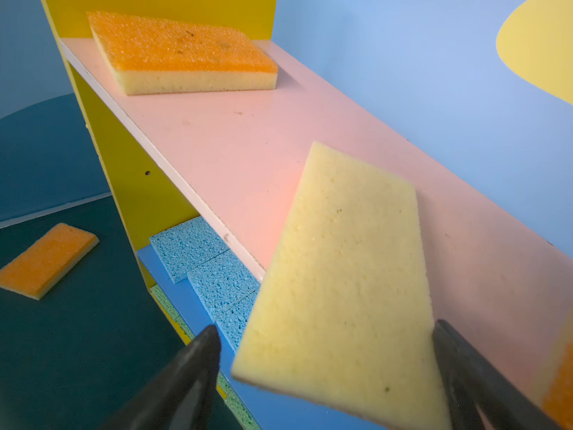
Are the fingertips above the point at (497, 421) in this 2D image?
Yes.
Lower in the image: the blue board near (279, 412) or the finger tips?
In the image, the blue board near (279, 412) appears lower than the finger tips.
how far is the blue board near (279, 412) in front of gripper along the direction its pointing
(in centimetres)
Estimated 8.5 cm.
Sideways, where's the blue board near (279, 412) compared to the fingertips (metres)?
It comes to 0.047 m left.
